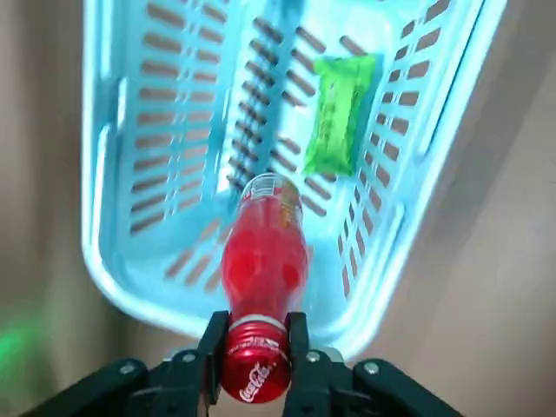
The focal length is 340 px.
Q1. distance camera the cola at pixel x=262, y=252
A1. 166 mm

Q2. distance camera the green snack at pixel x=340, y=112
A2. 330 mm

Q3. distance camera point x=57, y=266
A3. 514 mm

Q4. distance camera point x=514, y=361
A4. 417 mm

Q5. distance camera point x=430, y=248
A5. 395 mm

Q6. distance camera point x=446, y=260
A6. 396 mm

